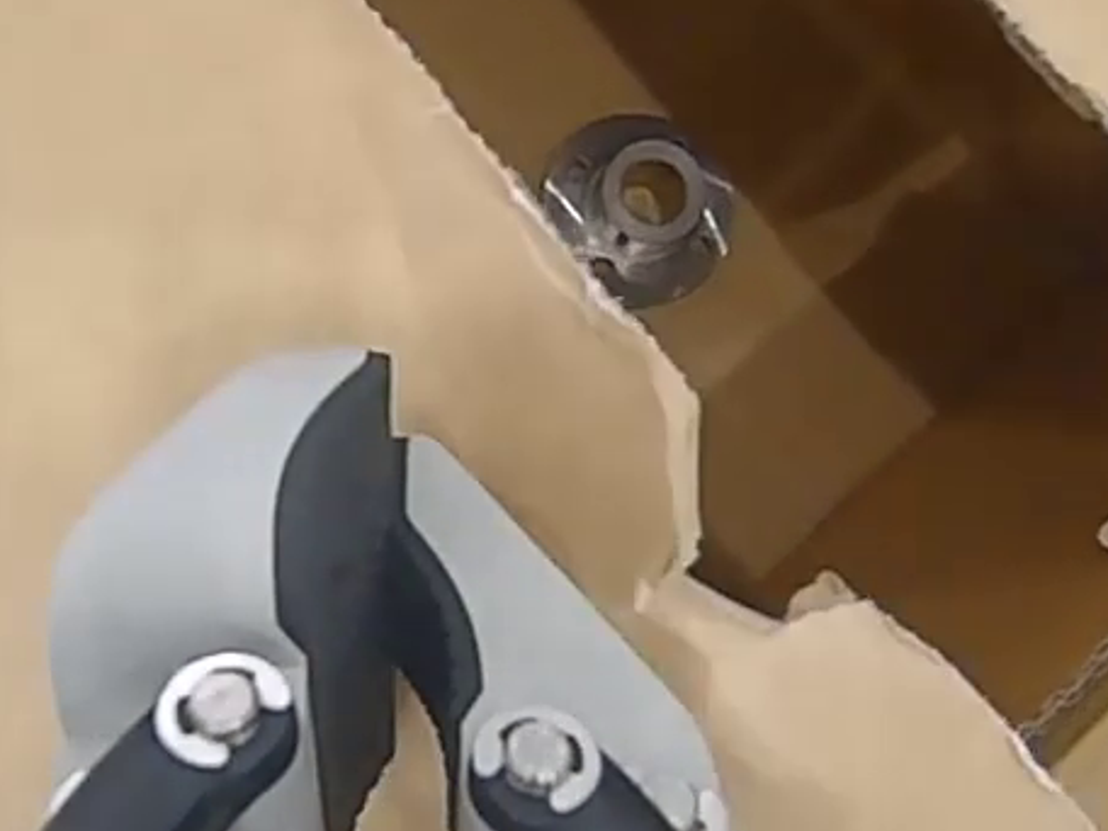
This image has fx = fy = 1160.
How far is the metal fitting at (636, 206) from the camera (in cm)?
33.8
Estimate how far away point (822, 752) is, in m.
0.132
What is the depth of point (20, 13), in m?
0.155
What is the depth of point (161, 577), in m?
0.104
